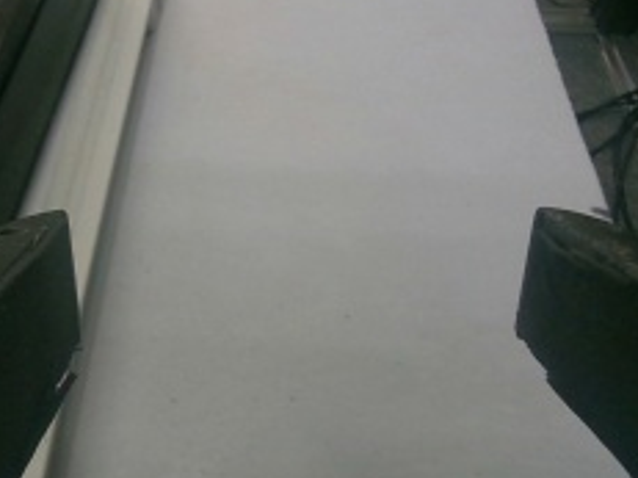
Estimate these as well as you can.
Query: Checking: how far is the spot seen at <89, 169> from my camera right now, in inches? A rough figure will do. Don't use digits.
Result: Six inches
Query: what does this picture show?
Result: a robot gripper's two dark fingers are held open over an empty, pale grey surface.
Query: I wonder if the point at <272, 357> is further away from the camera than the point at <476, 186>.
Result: No
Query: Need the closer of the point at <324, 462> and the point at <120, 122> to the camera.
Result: The point at <324, 462>
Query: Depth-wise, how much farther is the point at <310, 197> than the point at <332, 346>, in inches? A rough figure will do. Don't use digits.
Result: One inch
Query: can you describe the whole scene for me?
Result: the view looks down along a plain, light grey surface with nothing on it apart from a few tiny specks. a pale strip runs along its left edge with something dark beyond it, and some black cables sit off the right edge. two dark gripper fingers poke in from the left and right sides.
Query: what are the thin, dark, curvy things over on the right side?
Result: black cables
